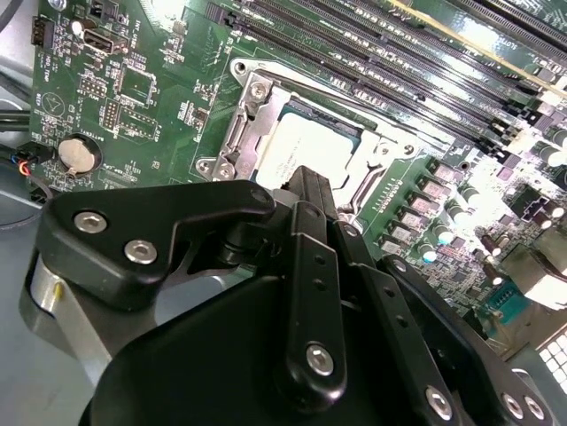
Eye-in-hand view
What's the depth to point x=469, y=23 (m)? 0.153 m.
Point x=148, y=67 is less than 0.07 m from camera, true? No.
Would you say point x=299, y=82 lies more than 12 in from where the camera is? No.
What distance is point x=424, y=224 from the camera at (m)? 0.204 m.
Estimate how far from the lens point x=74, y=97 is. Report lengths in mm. 183 mm.
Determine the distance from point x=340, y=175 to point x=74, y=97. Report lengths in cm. 14.6 cm.
